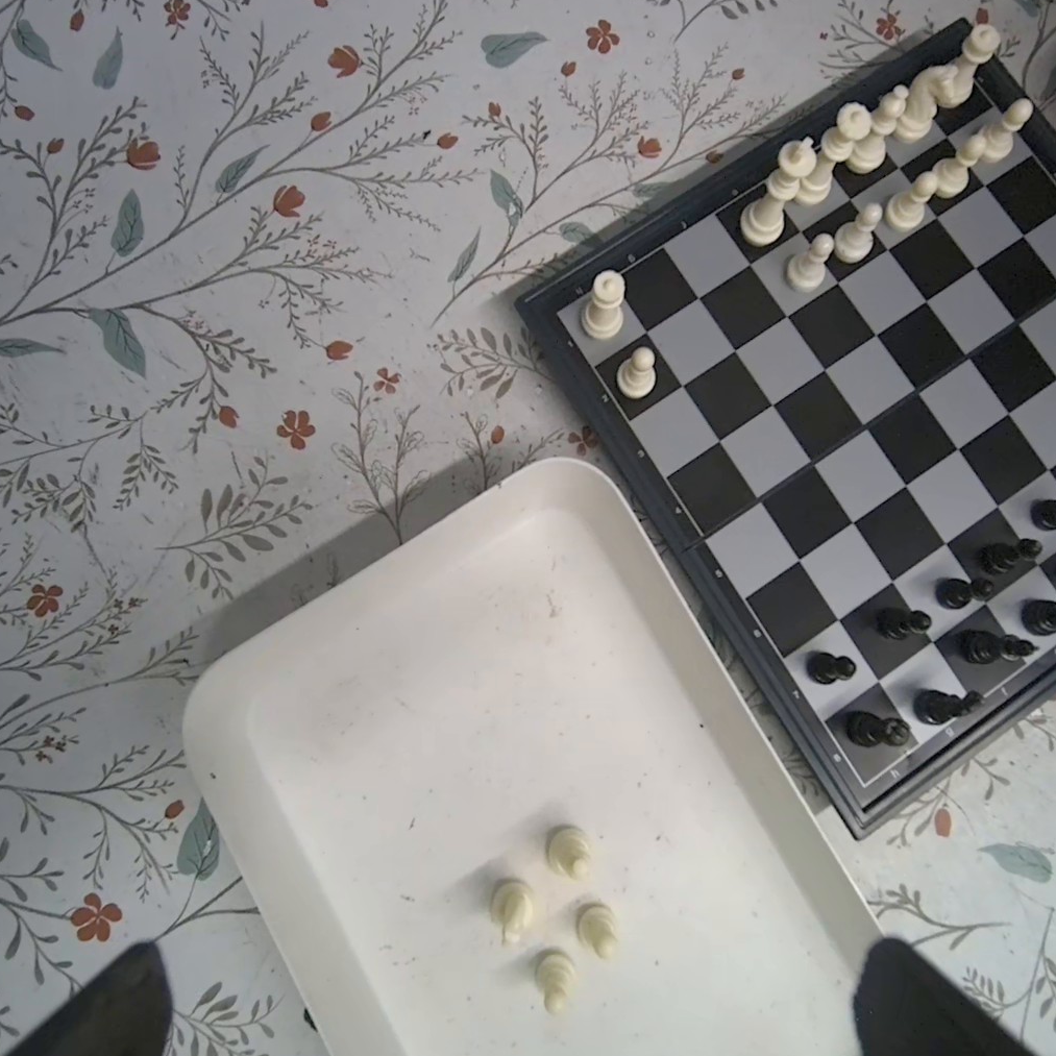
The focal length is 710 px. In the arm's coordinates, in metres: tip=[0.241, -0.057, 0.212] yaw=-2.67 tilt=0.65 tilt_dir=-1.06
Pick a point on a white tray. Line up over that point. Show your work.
White tray: at (494, 694)
Going straight down, the gripper lands at: (521, 807)
Gap right in the image ≈ -0.011 m
Gap up in the image ≈ 0.043 m
Image right, in the arm's axes = (cos(yaw), sin(yaw)) = (cos(-2.67), sin(-2.67)) = (-0.891, -0.454)
Image up, in the arm's axes = (-sin(yaw), cos(yaw)) = (0.454, -0.891)
Move = gap right * image right + gap up * image up = -0.011 * (-0.891, -0.454) + 0.043 * (0.454, -0.891) = (0.029, -0.033) m
Target = tip + move = (0.241, -0.057) + (0.029, -0.033) = (0.270, -0.090) m
Distance to move = sqrt(0.029^2 + (-0.033)^2) = 0.044 m
Already lined up (within 0.02 m)? 0.044 >= 0.02, so no
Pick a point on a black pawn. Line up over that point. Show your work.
Black pawn: at (828, 668)
Going straight down, the gripper lands at: (521, 807)
Gap right in the image ≈ 0.121 m
Gap up in the image ≈ 0.050 m
Image right, in the arm's axes = (cos(yaw), sin(yaw)) = (cos(-2.67), sin(-2.67)) = (-0.891, -0.454)
Image up, in the arm's axes = (-sin(yaw), cos(yaw)) = (0.454, -0.891)
Move = gap right * image right + gap up * image up = 0.121 * (-0.891, -0.454) + 0.050 * (0.454, -0.891) = (-0.085, -0.099) m
Target = tip + move = (0.241, -0.057) + (-0.085, -0.099) = (0.156, -0.156) m
Distance to move = sqrt((-0.085)^2 + (-0.099)^2) = 0.130 m
Already lined up (within 0.02 m)? 0.130 >= 0.02, so no
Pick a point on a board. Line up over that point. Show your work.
Board: at (856, 430)
Going straight down, the gripper lands at: (521, 807)
Gap right in the image ≈ 0.142 m
Gap up in the image ≈ 0.143 m
Image right, in the arm's axes = (cos(yaw), sin(yaw)) = (cos(-2.67), sin(-2.67)) = (-0.891, -0.454)
Image up, in the arm's axes = (-sin(yaw), cos(yaw)) = (0.454, -0.891)
Move = gap right * image right + gap up * image up = 0.142 * (-0.891, -0.454) + 0.143 * (0.454, -0.891) = (-0.062, -0.192) m
Target = tip + move = (0.241, -0.057) + (-0.062, -0.192) = (0.179, -0.249) m
Distance to move = sqrt((-0.062)^2 + (-0.192)^2) = 0.202 m
Already lined up (within 0.02 m)? 0.202 >= 0.02, so no
